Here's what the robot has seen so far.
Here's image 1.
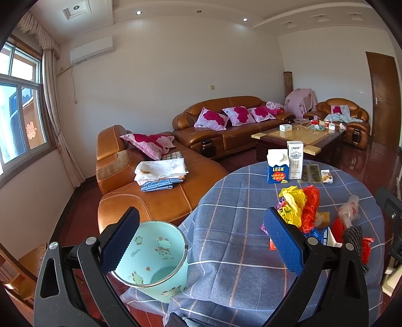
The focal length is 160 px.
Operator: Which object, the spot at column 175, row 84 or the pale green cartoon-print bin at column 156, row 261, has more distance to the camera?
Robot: The spot at column 175, row 84.
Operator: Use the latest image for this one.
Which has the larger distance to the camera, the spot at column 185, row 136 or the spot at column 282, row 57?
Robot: The spot at column 282, row 57.
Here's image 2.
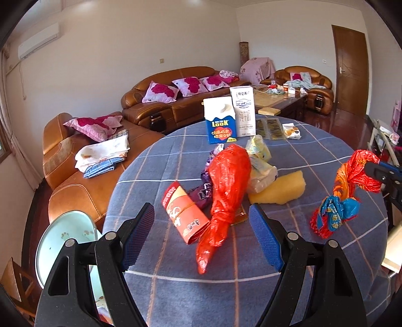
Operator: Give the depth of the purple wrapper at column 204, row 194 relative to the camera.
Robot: ~0.8 feet.
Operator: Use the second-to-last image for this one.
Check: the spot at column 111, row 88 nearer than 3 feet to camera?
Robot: No.
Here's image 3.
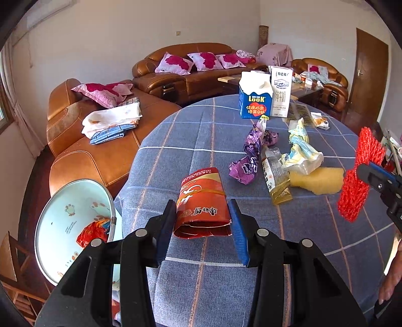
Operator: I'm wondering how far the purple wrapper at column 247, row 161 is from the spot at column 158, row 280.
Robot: ~0.6 feet.
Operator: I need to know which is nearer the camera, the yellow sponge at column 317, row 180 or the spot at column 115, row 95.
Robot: The yellow sponge at column 317, row 180.
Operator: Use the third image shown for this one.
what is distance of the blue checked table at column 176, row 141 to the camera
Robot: ~0.9 feet.
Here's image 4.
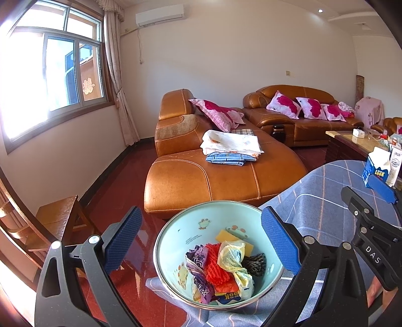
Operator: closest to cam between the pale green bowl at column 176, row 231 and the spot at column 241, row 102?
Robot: The pale green bowl at column 176, row 231.
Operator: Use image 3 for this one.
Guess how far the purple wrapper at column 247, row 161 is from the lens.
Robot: ~0.7 feet.
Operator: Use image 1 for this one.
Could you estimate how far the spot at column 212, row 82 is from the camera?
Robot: ~9.0 feet.
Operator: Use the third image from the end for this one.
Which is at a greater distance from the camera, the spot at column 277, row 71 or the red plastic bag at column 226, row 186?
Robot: The spot at column 277, row 71.
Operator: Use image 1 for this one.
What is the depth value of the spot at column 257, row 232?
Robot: ~1.0 feet.
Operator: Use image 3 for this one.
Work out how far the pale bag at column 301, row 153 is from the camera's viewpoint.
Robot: ~0.6 feet.
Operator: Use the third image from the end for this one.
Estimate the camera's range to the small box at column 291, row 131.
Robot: ~1.1 feet.
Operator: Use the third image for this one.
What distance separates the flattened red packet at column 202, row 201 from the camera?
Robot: ~0.4 feet.
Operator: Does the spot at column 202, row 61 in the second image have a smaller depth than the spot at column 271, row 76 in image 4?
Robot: No.
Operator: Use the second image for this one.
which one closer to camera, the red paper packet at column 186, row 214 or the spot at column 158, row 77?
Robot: The red paper packet at column 186, row 214.
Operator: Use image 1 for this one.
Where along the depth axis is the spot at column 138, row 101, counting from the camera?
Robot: ~7.6 feet.
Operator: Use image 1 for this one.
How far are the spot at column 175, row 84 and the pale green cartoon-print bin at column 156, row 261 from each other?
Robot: ~8.9 feet.
